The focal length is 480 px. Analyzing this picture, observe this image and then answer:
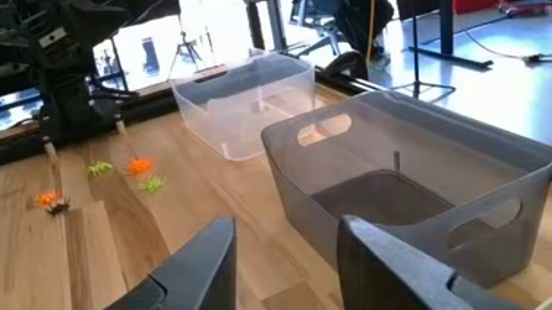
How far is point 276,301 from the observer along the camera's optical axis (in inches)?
13.55

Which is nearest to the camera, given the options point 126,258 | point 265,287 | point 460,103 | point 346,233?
point 346,233

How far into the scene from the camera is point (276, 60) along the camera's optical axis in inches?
26.09

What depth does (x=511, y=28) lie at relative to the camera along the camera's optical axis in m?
3.820

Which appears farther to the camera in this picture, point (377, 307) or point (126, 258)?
point (126, 258)

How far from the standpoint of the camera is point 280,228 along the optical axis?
426 mm

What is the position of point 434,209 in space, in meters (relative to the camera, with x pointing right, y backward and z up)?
(0.134, -0.412, -0.047)

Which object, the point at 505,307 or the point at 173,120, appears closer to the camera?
the point at 505,307

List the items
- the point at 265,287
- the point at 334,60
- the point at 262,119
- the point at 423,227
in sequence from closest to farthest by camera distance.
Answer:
the point at 423,227 < the point at 265,287 < the point at 262,119 < the point at 334,60

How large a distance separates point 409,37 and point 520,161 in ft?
11.488

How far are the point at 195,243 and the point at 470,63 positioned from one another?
351.8 centimetres

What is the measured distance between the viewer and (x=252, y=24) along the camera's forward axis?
2.860 meters

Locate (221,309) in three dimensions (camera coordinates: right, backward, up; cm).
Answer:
(-0.9, -8.0, -2.6)

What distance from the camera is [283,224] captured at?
0.432 metres

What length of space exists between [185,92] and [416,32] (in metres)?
3.280

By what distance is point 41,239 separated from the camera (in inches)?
18.63

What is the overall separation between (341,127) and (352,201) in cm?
7.0

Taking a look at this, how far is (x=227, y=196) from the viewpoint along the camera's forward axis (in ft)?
1.611

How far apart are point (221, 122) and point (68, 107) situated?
28.2 cm

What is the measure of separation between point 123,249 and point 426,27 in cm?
370.5

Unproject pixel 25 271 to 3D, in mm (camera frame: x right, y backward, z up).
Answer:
(-232, -424, -108)

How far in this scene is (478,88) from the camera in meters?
2.940
